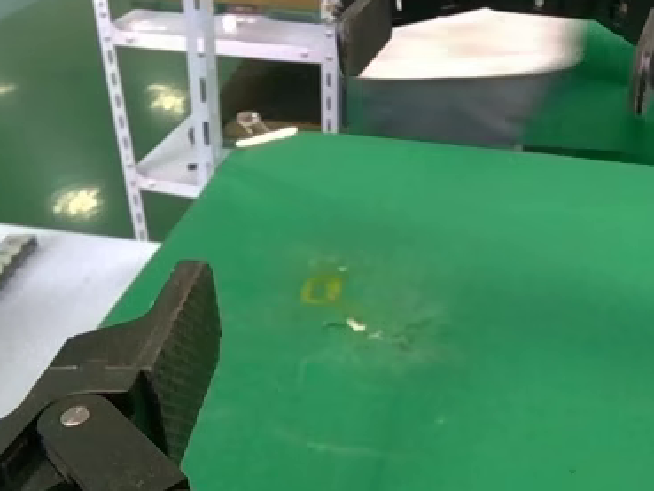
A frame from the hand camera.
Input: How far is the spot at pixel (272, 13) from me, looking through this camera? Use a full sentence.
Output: The spot at pixel (272, 13) lies at roughly 153.2 centimetres from the camera.
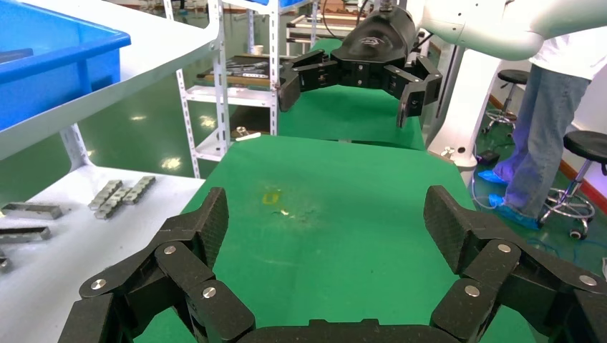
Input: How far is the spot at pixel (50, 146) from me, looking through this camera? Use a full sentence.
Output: The spot at pixel (50, 146) lies at roughly 244.7 centimetres from the camera.
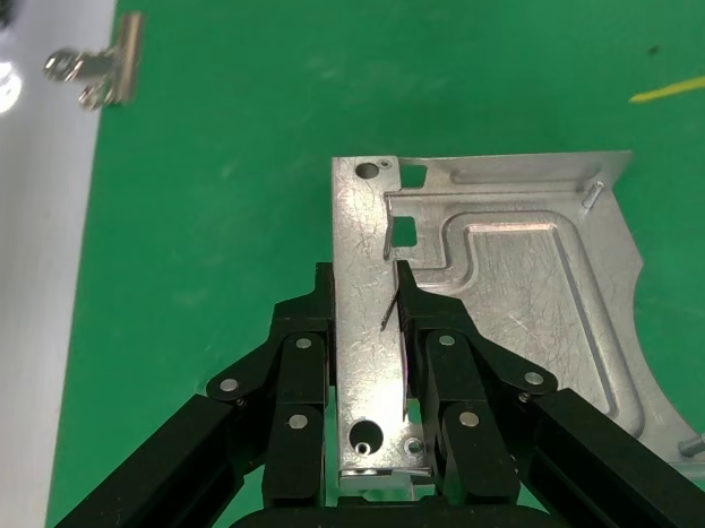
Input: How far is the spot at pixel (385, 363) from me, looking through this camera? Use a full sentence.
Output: The spot at pixel (385, 363) lies at roughly 14.1 centimetres from the camera.
